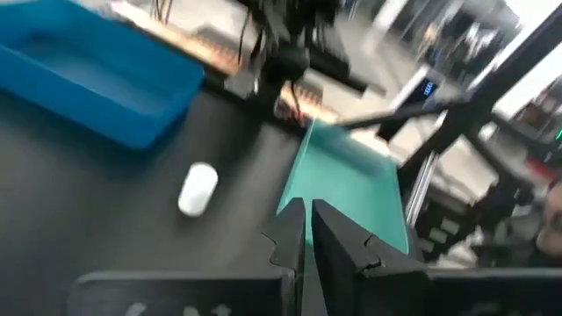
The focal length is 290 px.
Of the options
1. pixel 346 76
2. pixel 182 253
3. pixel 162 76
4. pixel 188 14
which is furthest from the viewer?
pixel 188 14

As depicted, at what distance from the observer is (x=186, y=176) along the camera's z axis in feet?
1.28

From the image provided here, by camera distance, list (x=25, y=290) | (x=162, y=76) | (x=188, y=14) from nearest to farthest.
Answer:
(x=25, y=290), (x=162, y=76), (x=188, y=14)

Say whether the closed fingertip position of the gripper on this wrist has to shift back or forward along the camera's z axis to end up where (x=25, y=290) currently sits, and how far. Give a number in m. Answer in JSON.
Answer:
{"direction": "forward", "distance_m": 0.121}

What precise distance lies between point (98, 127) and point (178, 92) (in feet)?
0.56

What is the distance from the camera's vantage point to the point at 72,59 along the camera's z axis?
17.71 inches

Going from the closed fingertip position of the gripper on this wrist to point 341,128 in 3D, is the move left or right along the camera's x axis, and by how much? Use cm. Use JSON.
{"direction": "right", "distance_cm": 10.8}

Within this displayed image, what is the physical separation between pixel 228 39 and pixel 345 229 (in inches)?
129.71

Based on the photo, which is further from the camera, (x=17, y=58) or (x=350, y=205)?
(x=350, y=205)

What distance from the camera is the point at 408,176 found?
621 mm

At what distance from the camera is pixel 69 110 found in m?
0.36

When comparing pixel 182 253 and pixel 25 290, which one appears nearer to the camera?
pixel 25 290

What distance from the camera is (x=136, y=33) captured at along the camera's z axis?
466 millimetres

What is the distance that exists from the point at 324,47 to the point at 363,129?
417mm

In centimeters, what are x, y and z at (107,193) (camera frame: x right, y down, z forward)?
(-20.0, 3.8, 32.1)

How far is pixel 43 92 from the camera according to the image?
13.60 inches

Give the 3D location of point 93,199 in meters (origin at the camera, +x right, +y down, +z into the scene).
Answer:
(-0.208, 0.043, 0.309)

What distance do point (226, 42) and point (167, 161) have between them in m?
2.88

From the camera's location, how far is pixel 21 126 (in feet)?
1.08

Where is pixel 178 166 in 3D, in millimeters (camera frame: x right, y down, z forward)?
(-147, 8, 398)

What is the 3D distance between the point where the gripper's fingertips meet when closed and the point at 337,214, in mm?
23

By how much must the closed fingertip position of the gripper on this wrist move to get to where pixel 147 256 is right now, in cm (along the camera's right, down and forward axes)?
(-15.1, 8.1, 18.3)

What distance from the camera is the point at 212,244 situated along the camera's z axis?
13.24 inches

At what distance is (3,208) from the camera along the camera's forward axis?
0.26 m

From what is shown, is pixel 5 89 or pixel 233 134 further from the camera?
pixel 233 134

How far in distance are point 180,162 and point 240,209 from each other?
0.11 m

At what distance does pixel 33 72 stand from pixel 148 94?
162mm
